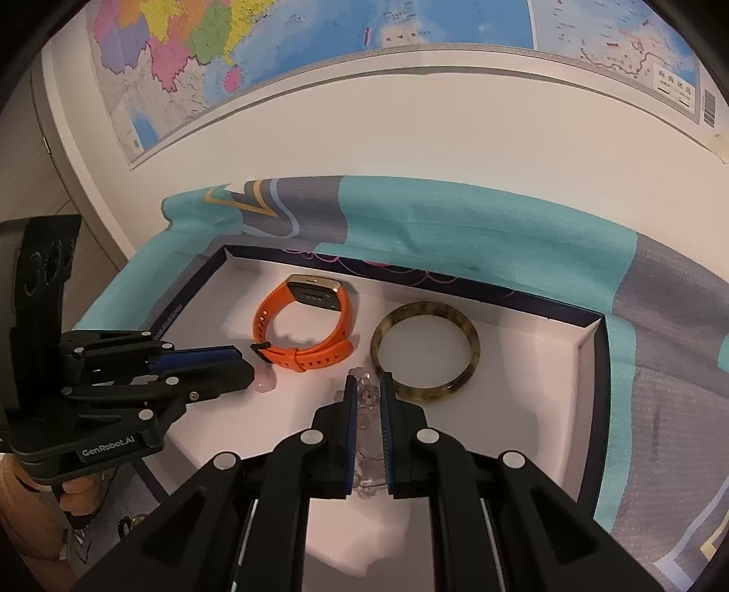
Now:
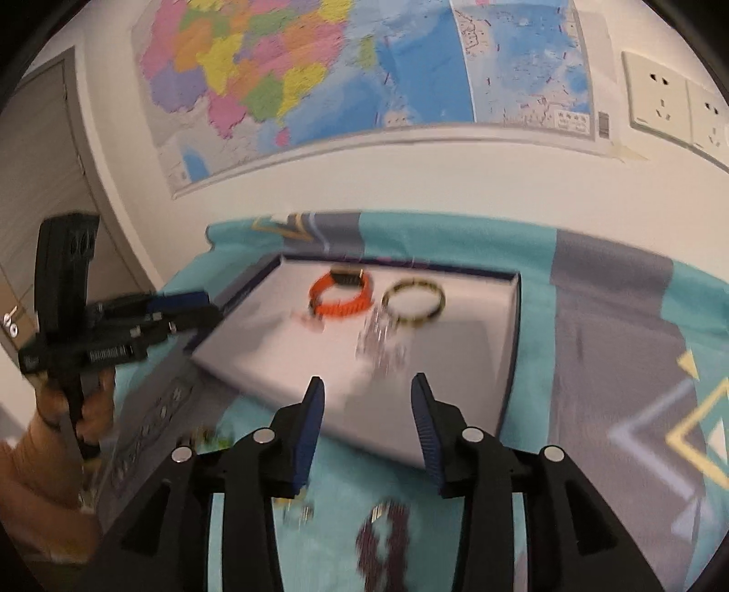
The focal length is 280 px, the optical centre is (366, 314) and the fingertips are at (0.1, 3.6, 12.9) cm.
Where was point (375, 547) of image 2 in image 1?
out of view
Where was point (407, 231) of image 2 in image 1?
[415, 209]
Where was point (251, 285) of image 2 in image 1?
[182, 299]
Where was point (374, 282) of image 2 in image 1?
[359, 305]
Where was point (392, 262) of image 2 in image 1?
[391, 266]
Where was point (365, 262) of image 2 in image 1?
[346, 263]
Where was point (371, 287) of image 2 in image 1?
[352, 315]
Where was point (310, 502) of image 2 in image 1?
out of view
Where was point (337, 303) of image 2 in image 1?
[297, 344]
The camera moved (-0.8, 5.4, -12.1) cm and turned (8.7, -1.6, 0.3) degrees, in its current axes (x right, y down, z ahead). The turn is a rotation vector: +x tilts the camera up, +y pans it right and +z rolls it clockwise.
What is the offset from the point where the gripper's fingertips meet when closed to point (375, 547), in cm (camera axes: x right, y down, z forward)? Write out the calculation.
Match in image 1: out of view, so can't triangulate
Depth: about 12.3 cm
Right of the camera: about 0.5 cm
Down from the camera: about 13.8 cm
From the fingertips = (right, down, depth) - fingertips = (0.5, 13.8, 12.3) - (0.1, 3.6, 12.9) = (0.4, 10.2, -0.6) cm
Would closing now pinch that exact spot? no
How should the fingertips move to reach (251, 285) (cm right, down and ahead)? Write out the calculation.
Match in image 1: (182, 299)
Lens distortion: too large to triangulate
Depth: about 33.1 cm
Right of the camera: about -14.6 cm
Down from the camera: about -3.7 cm
From the fingertips = (right, down, depth) - fingertips = (-14.6, -3.7, 33.1) - (0.1, 3.6, 12.9) = (-14.7, -7.3, 20.2) cm
Would closing now pinch that exact spot? no
